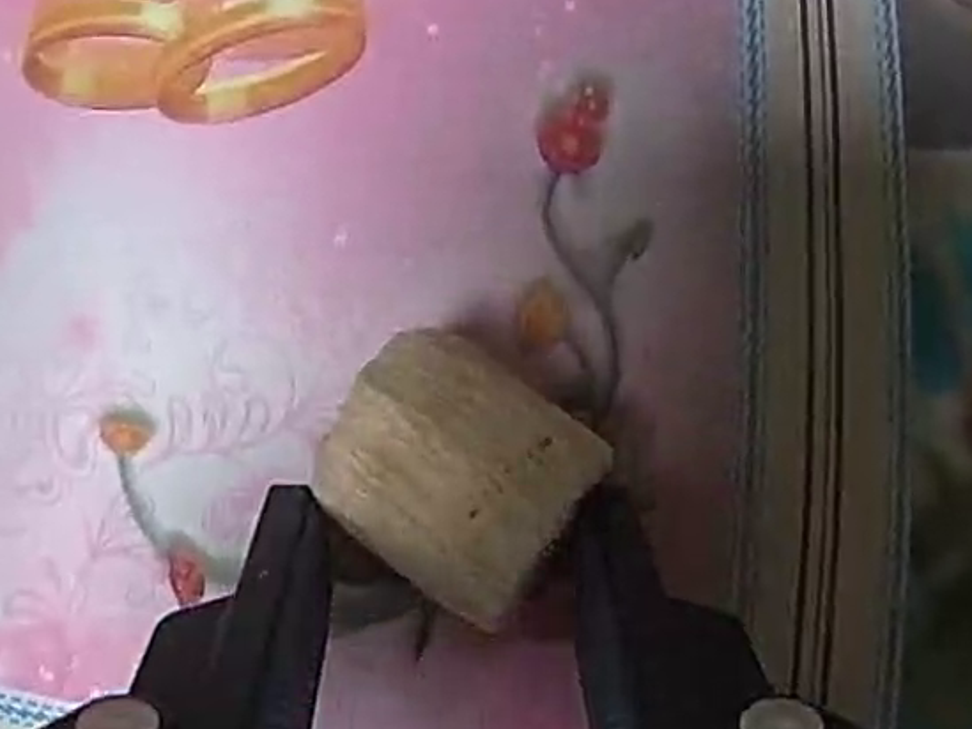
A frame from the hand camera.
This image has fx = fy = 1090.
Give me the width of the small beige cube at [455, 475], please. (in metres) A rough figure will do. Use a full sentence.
Measured across, the small beige cube at [455, 475] comes to 0.03 m.
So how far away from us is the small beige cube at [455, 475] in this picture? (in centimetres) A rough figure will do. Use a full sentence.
The estimated depth of the small beige cube at [455, 475] from the camera is 11 cm.
